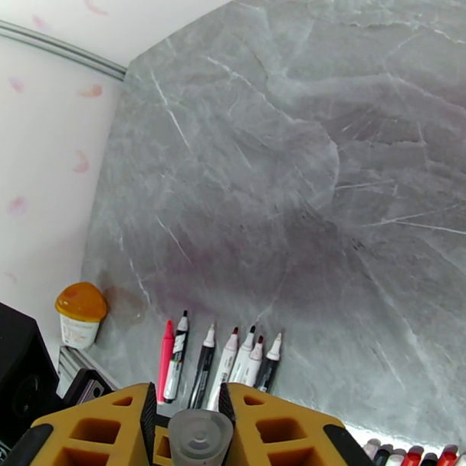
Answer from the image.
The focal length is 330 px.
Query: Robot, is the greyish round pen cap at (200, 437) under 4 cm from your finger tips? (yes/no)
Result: yes
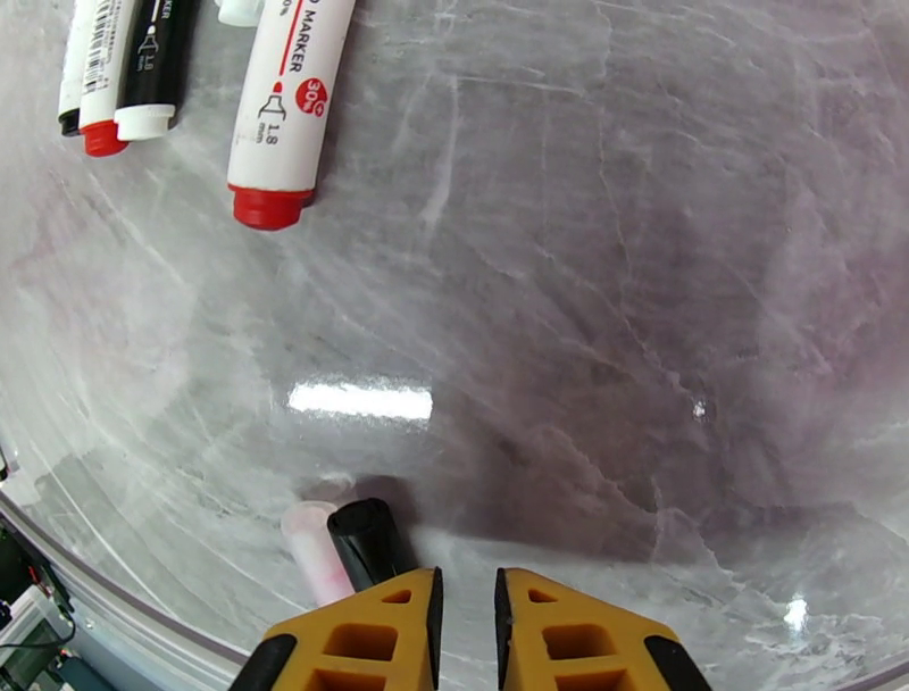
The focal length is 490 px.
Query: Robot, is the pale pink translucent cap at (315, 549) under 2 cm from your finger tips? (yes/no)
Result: no
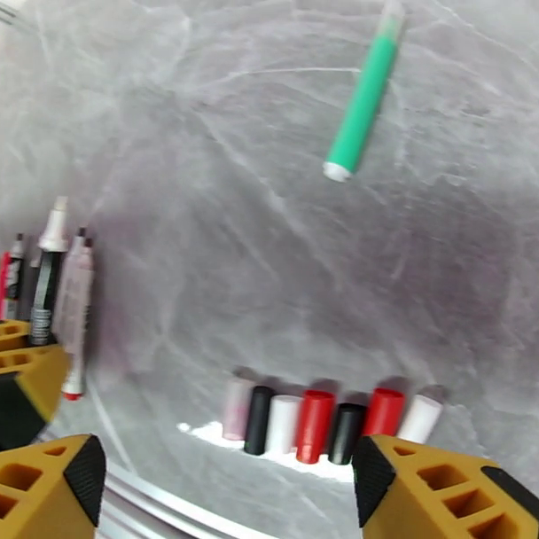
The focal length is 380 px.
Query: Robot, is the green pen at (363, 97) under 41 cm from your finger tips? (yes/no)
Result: yes
